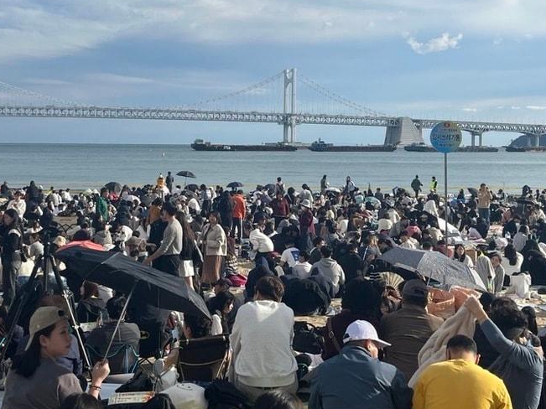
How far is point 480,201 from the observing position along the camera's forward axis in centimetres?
1731

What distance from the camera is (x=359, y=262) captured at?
960 centimetres

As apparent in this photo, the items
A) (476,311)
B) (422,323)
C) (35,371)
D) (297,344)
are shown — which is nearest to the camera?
(35,371)

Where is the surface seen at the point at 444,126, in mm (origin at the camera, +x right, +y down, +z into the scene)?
(3621, -1646, 17107)

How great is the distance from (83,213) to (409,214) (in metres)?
6.07

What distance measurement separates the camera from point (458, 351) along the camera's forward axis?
4255 millimetres

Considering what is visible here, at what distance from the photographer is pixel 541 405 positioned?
5257 mm

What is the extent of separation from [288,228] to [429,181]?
4528 centimetres

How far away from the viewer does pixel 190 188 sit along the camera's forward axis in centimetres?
1973

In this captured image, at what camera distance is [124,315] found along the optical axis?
644 centimetres

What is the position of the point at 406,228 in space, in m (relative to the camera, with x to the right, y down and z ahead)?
(1.94, 0.34, 11.91)

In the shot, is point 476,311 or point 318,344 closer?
point 476,311

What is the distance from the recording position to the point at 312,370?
6.08 m

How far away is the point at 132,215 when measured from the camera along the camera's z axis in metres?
14.8

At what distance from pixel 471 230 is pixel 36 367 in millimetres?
12989

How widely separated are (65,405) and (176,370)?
3.24 meters

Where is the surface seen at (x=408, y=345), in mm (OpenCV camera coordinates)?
(924, 965, 5668)

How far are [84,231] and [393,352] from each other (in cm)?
611

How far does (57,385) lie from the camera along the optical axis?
3.94m

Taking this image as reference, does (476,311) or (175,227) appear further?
(175,227)

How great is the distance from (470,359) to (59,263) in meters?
4.55

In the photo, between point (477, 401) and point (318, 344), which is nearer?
point (477, 401)

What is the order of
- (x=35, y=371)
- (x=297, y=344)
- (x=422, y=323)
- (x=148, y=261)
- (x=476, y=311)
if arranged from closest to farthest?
(x=35, y=371) → (x=476, y=311) → (x=422, y=323) → (x=297, y=344) → (x=148, y=261)
